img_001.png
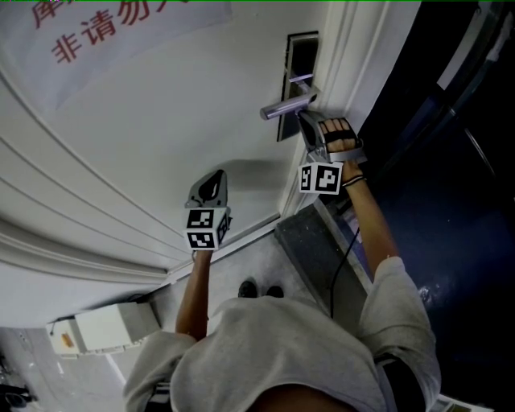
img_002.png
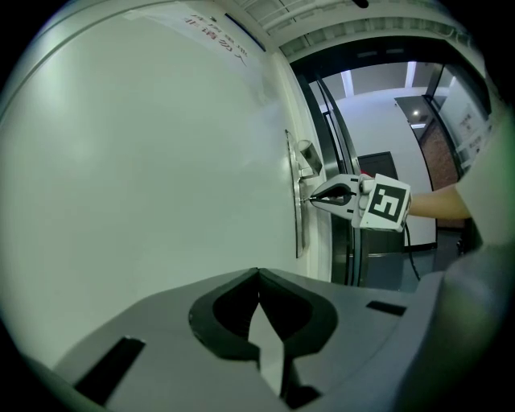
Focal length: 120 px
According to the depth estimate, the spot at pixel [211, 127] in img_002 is 12.0 cm from the camera.
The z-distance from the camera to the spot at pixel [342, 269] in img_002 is 50.2 cm.
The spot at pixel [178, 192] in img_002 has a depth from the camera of 9.0 cm.
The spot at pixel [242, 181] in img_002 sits 15.0 cm from the camera.
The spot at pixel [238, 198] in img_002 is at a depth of 14.3 cm.
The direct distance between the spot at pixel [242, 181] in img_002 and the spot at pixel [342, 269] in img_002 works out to 67.7 cm.
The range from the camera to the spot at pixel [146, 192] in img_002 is 7.0 cm.
